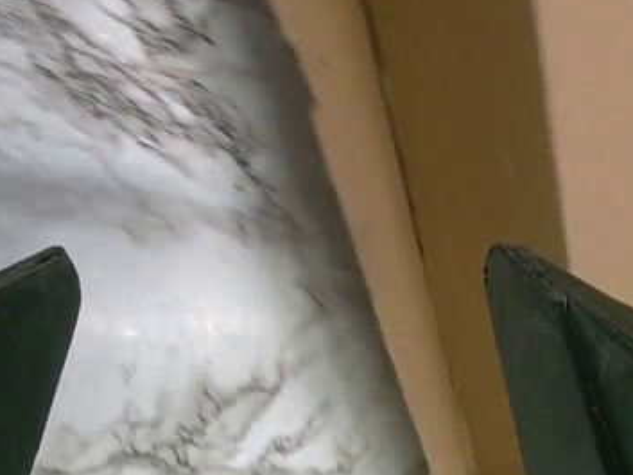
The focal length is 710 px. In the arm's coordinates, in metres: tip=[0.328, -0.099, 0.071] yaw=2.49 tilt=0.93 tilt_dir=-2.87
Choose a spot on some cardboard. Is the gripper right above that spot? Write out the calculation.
Cardboard: pixel (533, 6)
Going straight down, the gripper lands at: (159, 212)
Offset right in the image ≈ 0.073 m
Offset up in the image ≈ 0.054 m
Image right, in the arm's axes = (cos(yaw), sin(yaw)) = (cos(2.49), sin(2.49)) = (-0.795, 0.606)
Image up, in the arm's axes = (-sin(yaw), cos(yaw)) = (-0.606, -0.795)
Move = offset right × image right + offset up × image up = 0.073 × (-0.795, 0.606) + 0.054 × (-0.606, -0.795) = (-0.091, 0.001) m
Target = tip + move = (0.328, -0.099) + (-0.091, 0.001) = (0.237, -0.098) m
Length of the move = √((-0.091)² + 0.001²) = 0.091 m
Lined up (within 0.02 m)? 0.091 ≥ 0.02, so no
